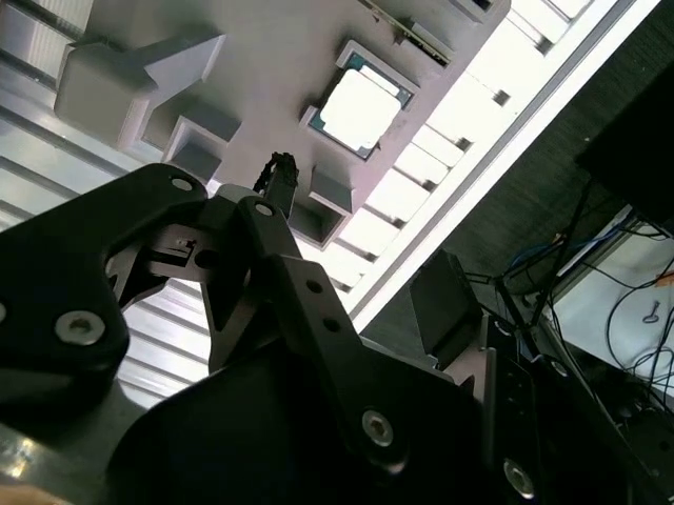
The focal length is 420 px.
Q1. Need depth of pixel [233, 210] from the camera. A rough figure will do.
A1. 5 inches

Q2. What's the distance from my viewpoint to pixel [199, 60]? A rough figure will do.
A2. 10 inches

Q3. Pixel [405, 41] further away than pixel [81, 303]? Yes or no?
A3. yes

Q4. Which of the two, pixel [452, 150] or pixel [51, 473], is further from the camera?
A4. pixel [452, 150]

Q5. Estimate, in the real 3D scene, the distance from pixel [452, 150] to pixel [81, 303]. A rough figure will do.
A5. 11 inches

